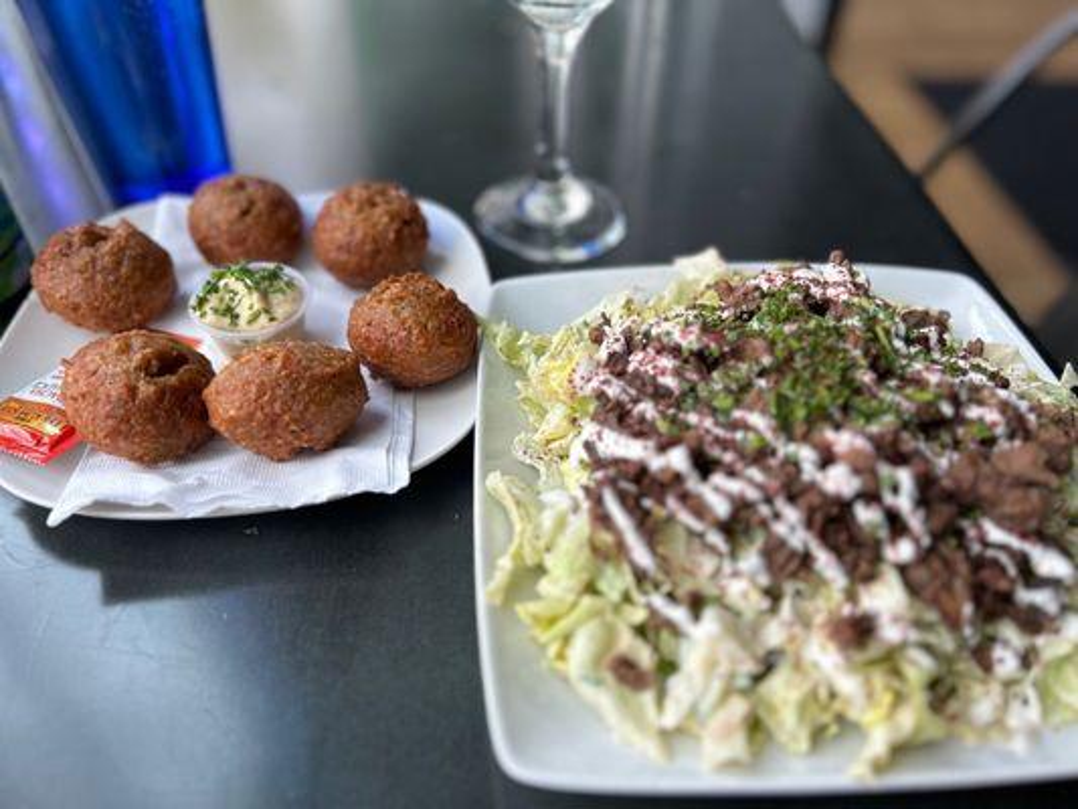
Q: The square white plate seen at x=549, y=702: more than 22 in from the lens or not?
a: Yes
b: No
A: b: No
Q: Pick the nearer of the white paper napkin and the glass stem.
a: the glass stem
b: the white paper napkin
A: b: the white paper napkin
Q: Depth to the glass base, please.
a: 27.4 in
b: 8.7 in
c: 15.4 in
d: 48.7 in
A: a: 27.4 in
